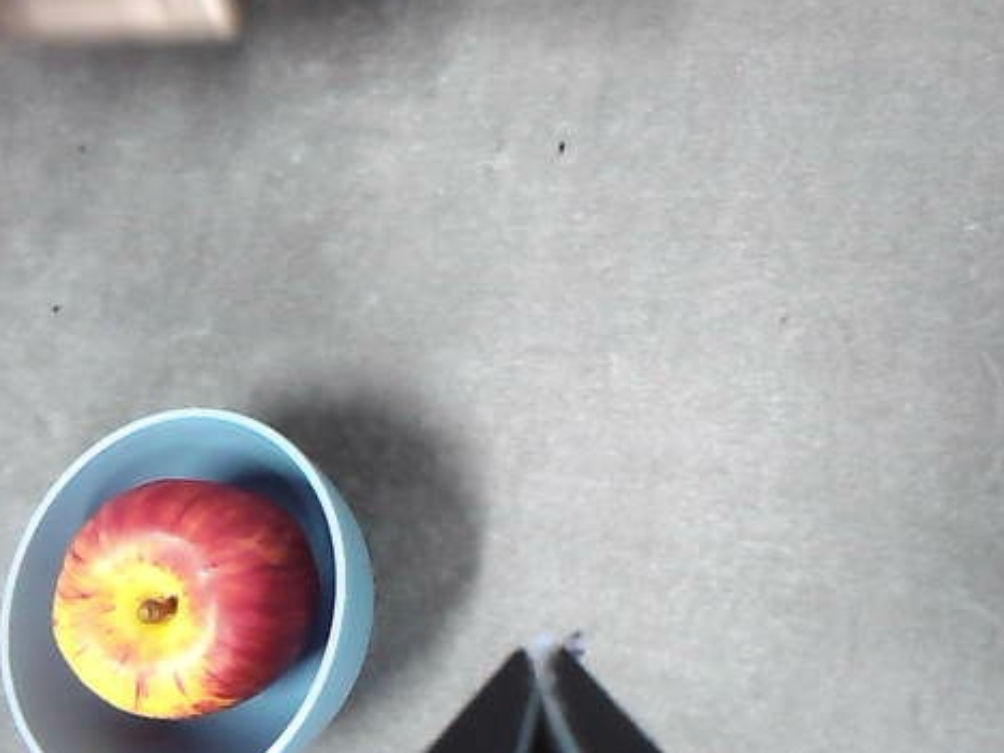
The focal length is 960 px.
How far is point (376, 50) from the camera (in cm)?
38.1
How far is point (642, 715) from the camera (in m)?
0.30
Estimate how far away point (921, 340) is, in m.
0.30
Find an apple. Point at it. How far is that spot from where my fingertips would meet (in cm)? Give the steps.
Where the fingertips would meet: pixel (543, 672), depth ≈ 13.4 cm
Apple: pixel (187, 586), depth ≈ 28.0 cm
Ahead = object depth - fingertip depth = 28.0 - 13.4 = 14.6 cm
Right of the fingertips ≈ -10.3 cm
Down from the fingertips ≈ 0.3 cm
Distance = sqrt(ahead^2 + right^2 + down^2) = sqrt(14.6^2 + (-10.3)^2 + 0.3^2) = 17.9 cm
